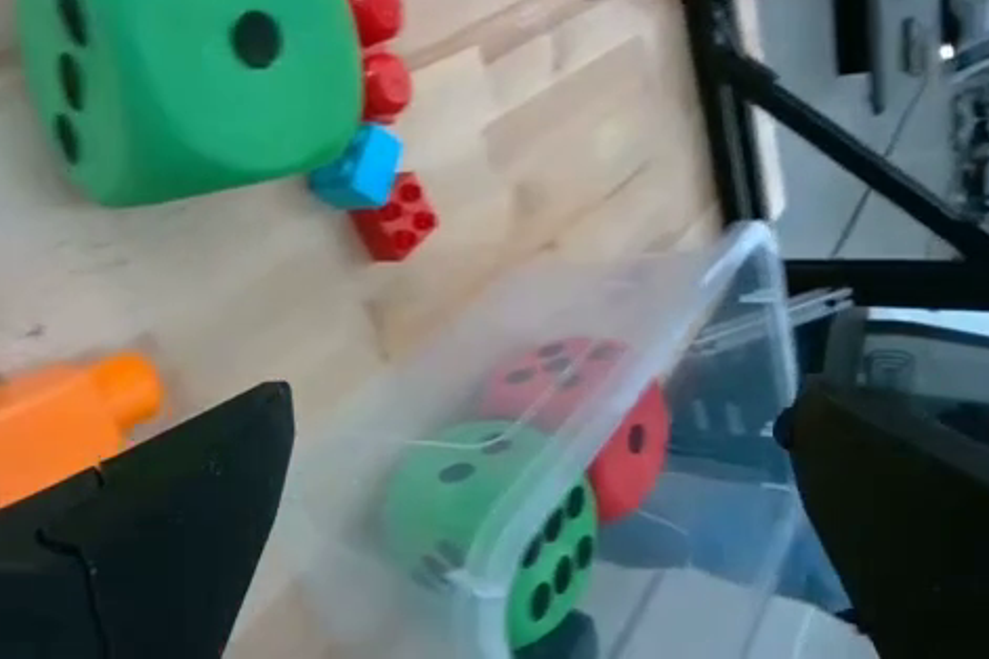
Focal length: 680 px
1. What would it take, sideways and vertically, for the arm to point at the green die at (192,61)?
left 8.8 cm, up 5.0 cm
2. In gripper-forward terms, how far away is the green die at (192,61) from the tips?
around 9.7 cm
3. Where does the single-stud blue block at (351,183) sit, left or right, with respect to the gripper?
left
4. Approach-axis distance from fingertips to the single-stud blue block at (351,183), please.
around 18.7 cm
